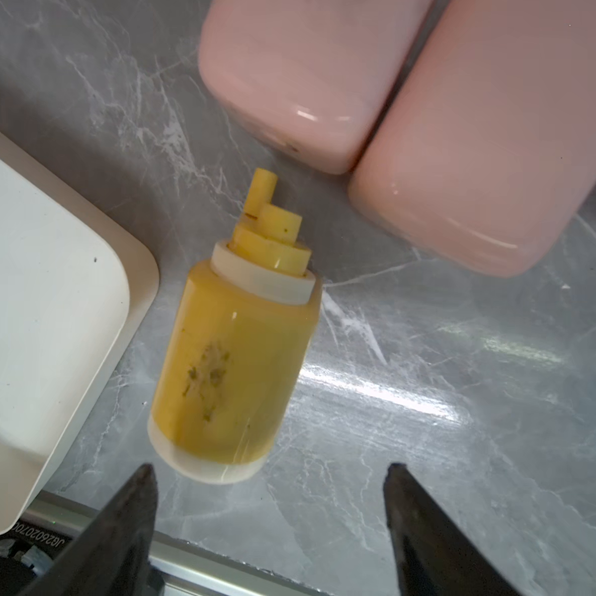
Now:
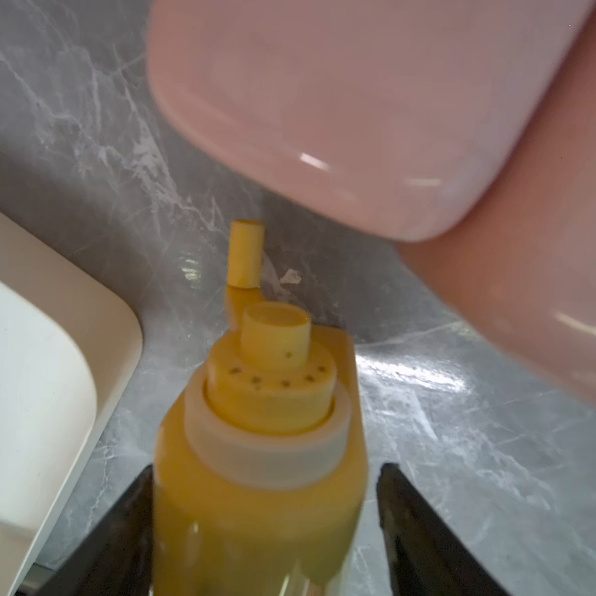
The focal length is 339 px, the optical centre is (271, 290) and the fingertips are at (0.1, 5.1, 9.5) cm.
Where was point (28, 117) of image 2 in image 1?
[86, 104]
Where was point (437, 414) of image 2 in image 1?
[386, 341]
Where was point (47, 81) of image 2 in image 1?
[102, 79]
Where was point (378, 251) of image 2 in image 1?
[340, 210]
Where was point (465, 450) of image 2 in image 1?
[407, 372]
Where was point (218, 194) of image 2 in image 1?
[224, 166]
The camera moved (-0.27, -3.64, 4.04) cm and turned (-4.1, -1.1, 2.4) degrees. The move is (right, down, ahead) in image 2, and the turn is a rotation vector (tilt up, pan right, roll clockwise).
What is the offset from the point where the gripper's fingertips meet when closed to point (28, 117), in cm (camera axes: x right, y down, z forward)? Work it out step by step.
Same point in image 1: (86, 104)
Lens distortion: small
Without the rotation = (86, 104) rotated by (4.1, 1.1, -2.4) degrees = (78, 82)
Disparity in x = 78 - 28 = 50 px
Pixels from centre = 78 - 271 = -193 px
Depth = (focal length * move right - pixels from centre * move ahead) / disparity = (339 * (-0.27) - (-193) * 4.04) / 50 = (-91.53 - (-779.72)) / 50 = 688.19 / 50 = 13.8 cm
Right of the camera ≈ -9.9 cm
Down from the camera ≈ -6.6 cm
From the fingertips = (right, down, depth) - fingertips = (-9.9, -6.6, 13.8) - (0.1, 5.1, 9.5) = (-10.0, -11.7, 4.3) cm
Between the fingers? no
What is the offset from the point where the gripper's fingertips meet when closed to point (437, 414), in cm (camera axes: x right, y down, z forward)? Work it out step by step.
Same point in image 1: (386, 341)
Lens distortion: small
Without the rotation = (386, 341) rotated by (4.1, 1.1, -2.4) degrees = (394, 312)
Disparity in y = 312 - 414 = -102 px
Pixels from centre = 312 - 290 = 22 px
Depth = (focal length * move down - pixels from centre * move ahead) / disparity = (339 * (-3.64) - 22 * 4.04) / (-102) = (-1233.96 - 88.88) / (-102) = -1322.84 / (-102) = 13.0 cm
Right of the camera ≈ 6.4 cm
Down from the camera ≈ 4.4 cm
From the fingertips = (right, down, depth) - fingertips = (6.4, 4.4, 13.0) - (0.1, 5.1, 9.5) = (6.3, -0.7, 3.5) cm
Between the fingers? no
